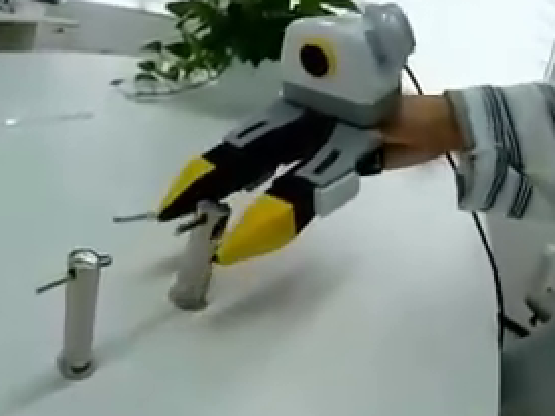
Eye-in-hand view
* **which nearer the surface at (420, 390) vs the surface at (146, 386):** The surface at (146, 386)
* **the surface at (71, 69) depth:** 34 in
* **distance between the surface at (420, 390) and the potted plant located at (251, 7):** 30 in
* **the potted plant located at (251, 7) depth estimate:** 31 in
